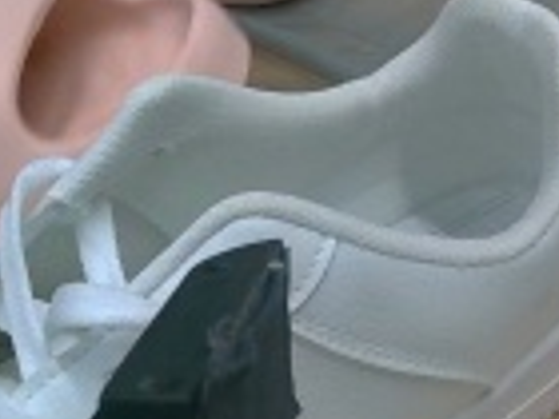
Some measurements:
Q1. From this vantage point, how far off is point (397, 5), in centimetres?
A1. approx. 39.2 centimetres

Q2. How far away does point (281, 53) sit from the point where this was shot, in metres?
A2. approx. 0.381 metres

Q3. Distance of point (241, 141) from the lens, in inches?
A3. approx. 8.4 inches

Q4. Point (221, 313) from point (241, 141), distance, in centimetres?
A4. approx. 13.0 centimetres

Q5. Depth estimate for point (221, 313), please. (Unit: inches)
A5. approx. 3.4 inches

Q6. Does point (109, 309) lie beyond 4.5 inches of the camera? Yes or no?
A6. yes

